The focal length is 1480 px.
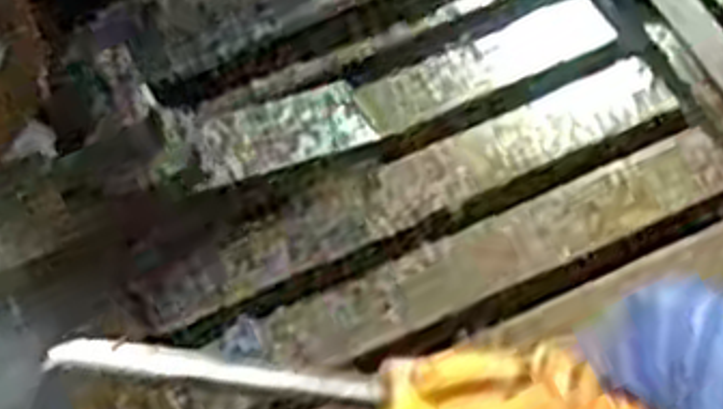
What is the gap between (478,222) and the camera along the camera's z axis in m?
0.631

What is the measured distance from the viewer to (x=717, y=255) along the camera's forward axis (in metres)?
0.589

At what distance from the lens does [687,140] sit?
633 mm

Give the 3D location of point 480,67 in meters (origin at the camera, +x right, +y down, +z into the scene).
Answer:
(0.055, -0.063, 0.690)

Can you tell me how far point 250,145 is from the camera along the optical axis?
2.000ft

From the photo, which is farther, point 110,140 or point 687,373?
point 110,140

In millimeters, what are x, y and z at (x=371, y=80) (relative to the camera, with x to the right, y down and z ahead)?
(5, -57, 686)

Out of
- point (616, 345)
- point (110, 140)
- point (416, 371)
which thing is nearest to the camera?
point (416, 371)

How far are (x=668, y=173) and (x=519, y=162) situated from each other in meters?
0.064

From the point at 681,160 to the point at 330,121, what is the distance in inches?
5.88

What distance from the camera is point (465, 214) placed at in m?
0.636

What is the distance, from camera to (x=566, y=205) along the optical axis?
2.050 ft

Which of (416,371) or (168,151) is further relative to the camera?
(168,151)

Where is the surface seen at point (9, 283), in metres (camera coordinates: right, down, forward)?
(-0.139, 0.031, 0.590)

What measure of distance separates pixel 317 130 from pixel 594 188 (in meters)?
0.119

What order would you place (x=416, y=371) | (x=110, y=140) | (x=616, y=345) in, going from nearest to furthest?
(x=416, y=371) → (x=616, y=345) → (x=110, y=140)

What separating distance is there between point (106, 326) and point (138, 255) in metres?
0.032

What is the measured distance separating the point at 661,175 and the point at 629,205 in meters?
0.019

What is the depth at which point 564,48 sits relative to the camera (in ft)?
2.296

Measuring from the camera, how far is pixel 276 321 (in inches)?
23.53

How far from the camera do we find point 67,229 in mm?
592

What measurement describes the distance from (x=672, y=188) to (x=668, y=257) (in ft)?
0.140

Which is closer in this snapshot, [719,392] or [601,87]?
[719,392]
